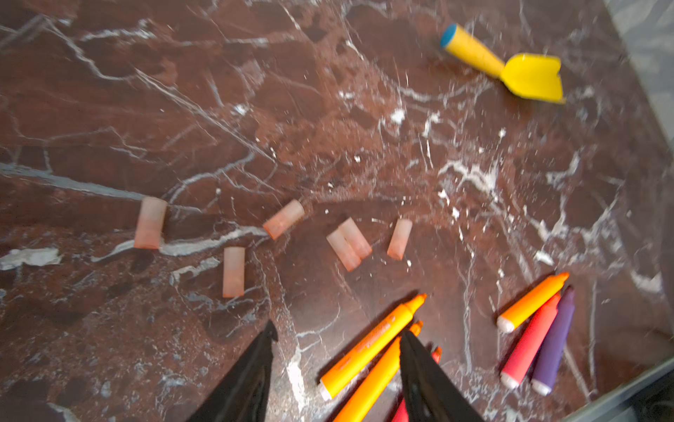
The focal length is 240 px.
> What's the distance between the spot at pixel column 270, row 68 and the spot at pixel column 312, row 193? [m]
0.134
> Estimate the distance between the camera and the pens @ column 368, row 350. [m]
0.203
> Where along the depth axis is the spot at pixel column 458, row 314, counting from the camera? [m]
0.245
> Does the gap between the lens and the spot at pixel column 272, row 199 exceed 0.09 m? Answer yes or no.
Yes.
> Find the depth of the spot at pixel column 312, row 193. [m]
0.232
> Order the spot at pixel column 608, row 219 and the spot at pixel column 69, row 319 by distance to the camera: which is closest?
spot at pixel column 69, row 319
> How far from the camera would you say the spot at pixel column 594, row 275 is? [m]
0.311
